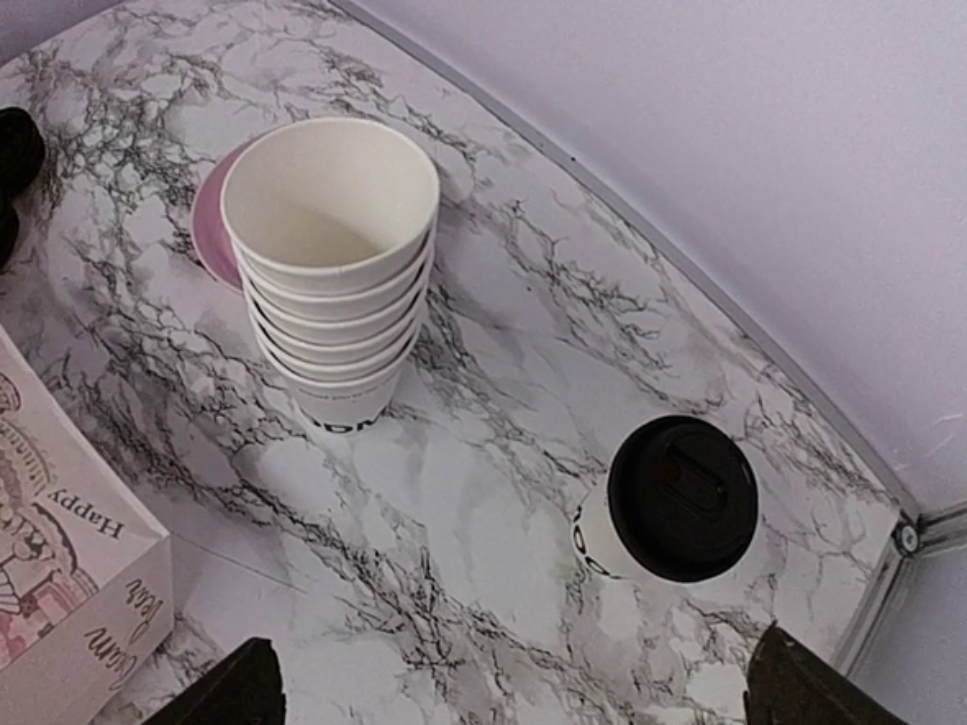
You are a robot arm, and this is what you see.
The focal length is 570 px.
A tray lid slides in from the camera's right side. Which is hidden last: the black lid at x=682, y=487 or the takeout coffee cup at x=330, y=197?
the takeout coffee cup

Would the right arm have the shorter reach to the white paper bag at x=86, y=556, if arms stood at the photo's left and right edges?
no

If the black lid and the takeout coffee cup swapped places, which way would the black lid have to move across the image, left or right?
left

Suppose the planner mirrors the frame horizontally. Which side, right or left, holds the pink plate at x=208, y=237?
right

Is the white paper bag at x=86, y=556's pixel x-coordinate less than half the image width?
yes

